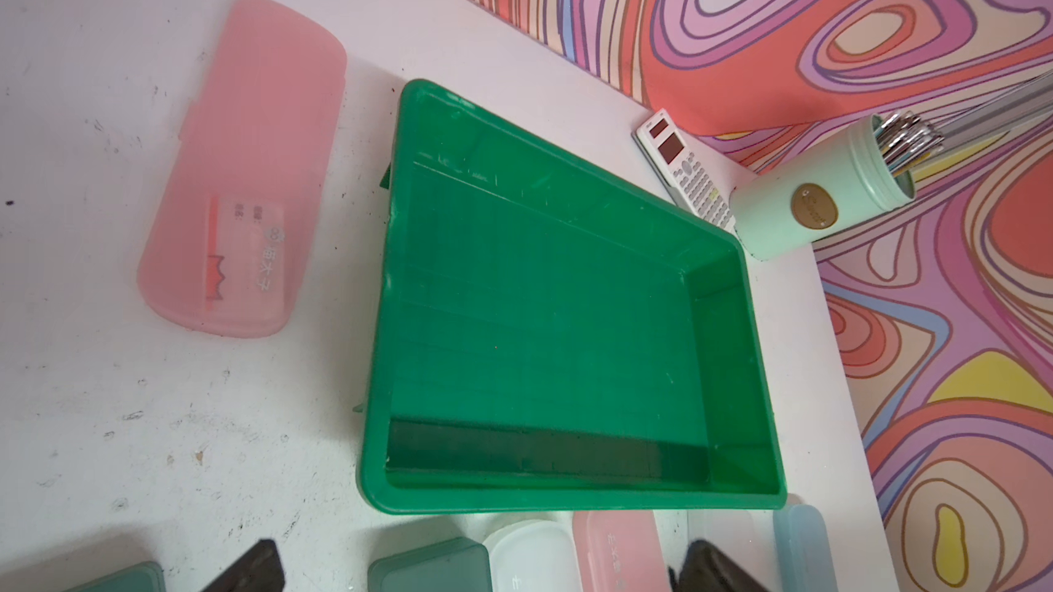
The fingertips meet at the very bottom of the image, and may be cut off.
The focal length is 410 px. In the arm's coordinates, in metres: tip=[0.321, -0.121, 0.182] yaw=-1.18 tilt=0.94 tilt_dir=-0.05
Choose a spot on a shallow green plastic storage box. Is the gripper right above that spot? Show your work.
Shallow green plastic storage box: pixel (569, 371)
Going straight down, the gripper lands at: (329, 520)
Gap right in the image: about 0.180 m
Gap up in the image: about 0.102 m
Image right, in the arm's axes = (cos(yaw), sin(yaw)) = (cos(-1.18), sin(-1.18)) = (0.381, -0.925)
Image up, in the arm's axes = (-sin(yaw), cos(yaw)) = (0.925, 0.381)
Move = gap right * image right + gap up * image up = 0.180 * (0.381, -0.925) + 0.102 * (0.925, 0.381) = (0.163, -0.128) m
Target = tip + move = (0.321, -0.121) + (0.163, -0.128) = (0.484, -0.249) m
Distance to move = sqrt(0.163^2 + (-0.128)^2) = 0.207 m
Lined up (within 0.02 m)? 0.207 >= 0.02, so no
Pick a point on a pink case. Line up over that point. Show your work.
Pink case: pixel (225, 258)
Going straight down, the gripper lands at: (329, 520)
Gap right in the image: about -0.073 m
Gap up in the image: about 0.126 m
Image right, in the arm's axes = (cos(yaw), sin(yaw)) = (cos(-1.18), sin(-1.18)) = (0.381, -0.925)
Image up, in the arm's axes = (-sin(yaw), cos(yaw)) = (0.925, 0.381)
Move = gap right * image right + gap up * image up = -0.073 * (0.381, -0.925) + 0.126 * (0.925, 0.381) = (0.089, 0.116) m
Target = tip + move = (0.321, -0.121) + (0.089, 0.116) = (0.410, -0.005) m
Distance to move = sqrt(0.089^2 + 0.116^2) = 0.146 m
Already lined up (within 0.02 m)? 0.146 >= 0.02, so no
